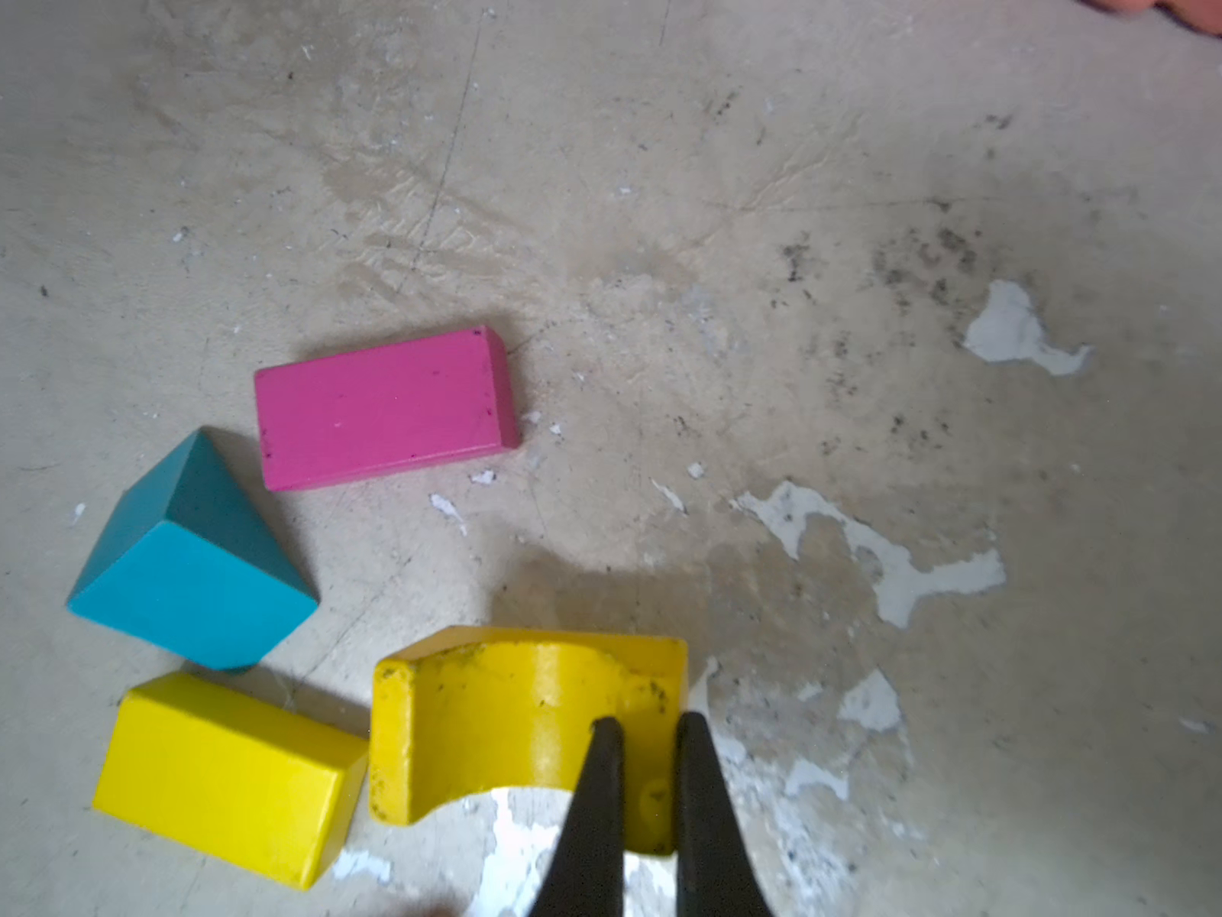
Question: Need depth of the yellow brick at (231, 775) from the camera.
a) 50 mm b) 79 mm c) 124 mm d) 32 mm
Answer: c)

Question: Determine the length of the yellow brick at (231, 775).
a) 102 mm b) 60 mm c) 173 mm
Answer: b)

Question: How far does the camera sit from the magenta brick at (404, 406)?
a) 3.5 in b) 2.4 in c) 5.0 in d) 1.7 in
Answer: c)

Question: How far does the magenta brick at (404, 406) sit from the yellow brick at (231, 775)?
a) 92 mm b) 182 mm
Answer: a)

